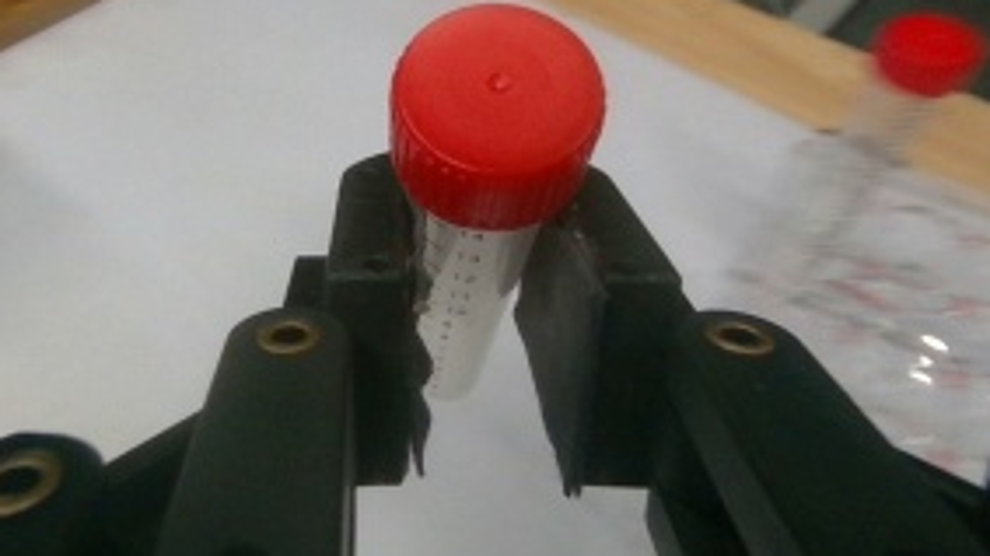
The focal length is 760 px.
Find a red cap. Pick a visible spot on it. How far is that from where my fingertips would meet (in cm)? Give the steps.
Where the fingertips would meet: pixel (454, 221), depth ≈ 11.2 cm
Red cap: pixel (495, 85), depth ≈ 7.1 cm
Forward = object depth - fingertip depth = 7.1 - 11.2 = -4.1 cm
Right of the fingertips ≈ 0.1 cm
Down from the fingertips ≈ -1.5 cm
Distance = √(forward² + right² + down²) = √((-4.1)² + 0.1² + (-1.5)²) = 4.4 cm
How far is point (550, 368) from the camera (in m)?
0.09
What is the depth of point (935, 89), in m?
0.18
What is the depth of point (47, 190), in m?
0.33
